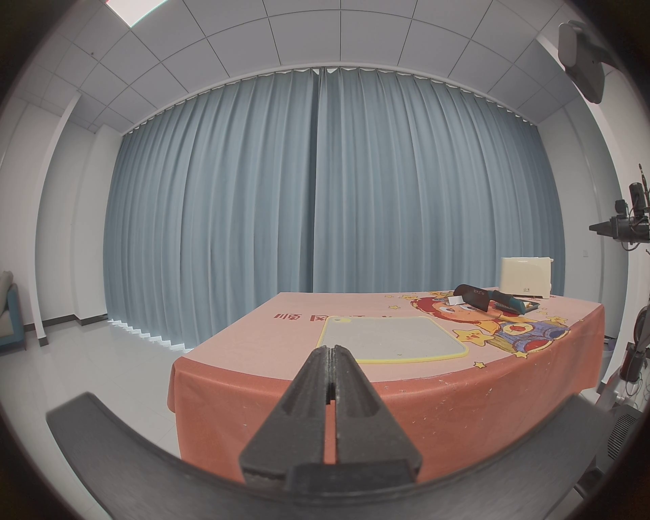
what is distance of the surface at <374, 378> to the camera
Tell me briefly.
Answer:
In camera coordinates, the surface at <374, 378> has a depth of 0.20 meters.
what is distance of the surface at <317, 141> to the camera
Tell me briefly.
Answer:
In camera coordinates, the surface at <317, 141> has a depth of 1.23 meters.
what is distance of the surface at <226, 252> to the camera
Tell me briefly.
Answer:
In camera coordinates, the surface at <226, 252> has a depth of 1.30 meters.
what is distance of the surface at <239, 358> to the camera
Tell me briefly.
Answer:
In camera coordinates, the surface at <239, 358> has a depth of 0.23 meters.
